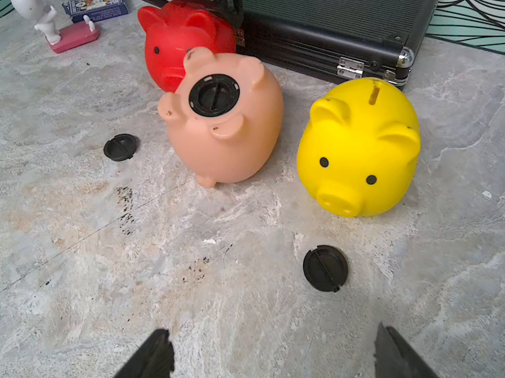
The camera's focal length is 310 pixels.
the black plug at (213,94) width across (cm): 4
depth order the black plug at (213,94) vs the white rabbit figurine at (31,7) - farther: white rabbit figurine
